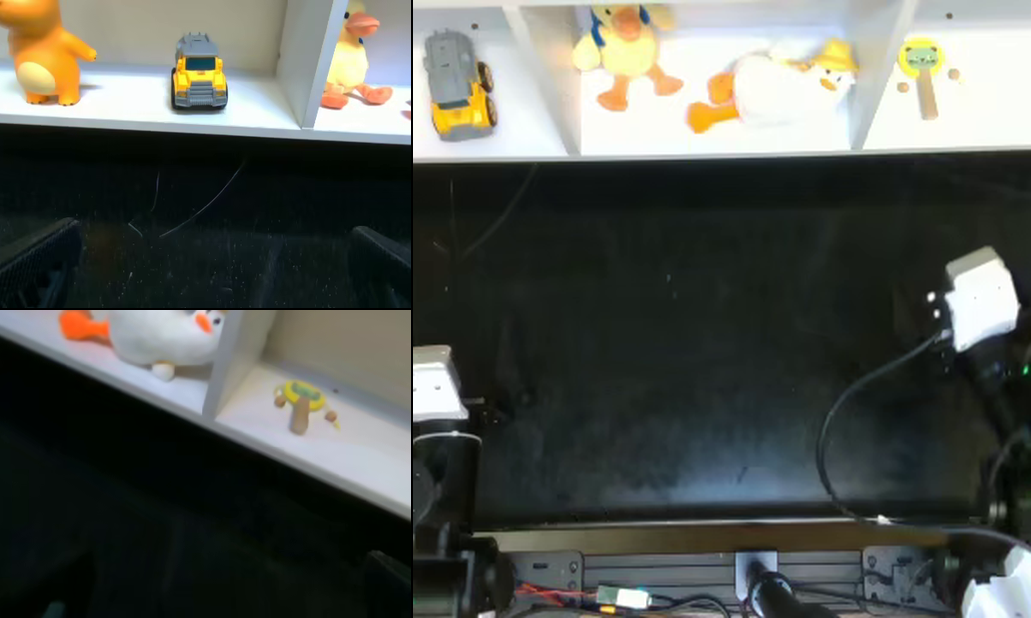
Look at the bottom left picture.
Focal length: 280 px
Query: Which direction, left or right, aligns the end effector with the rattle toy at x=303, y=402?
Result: Right
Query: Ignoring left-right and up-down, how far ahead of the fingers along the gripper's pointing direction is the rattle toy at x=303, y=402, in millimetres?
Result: 233mm
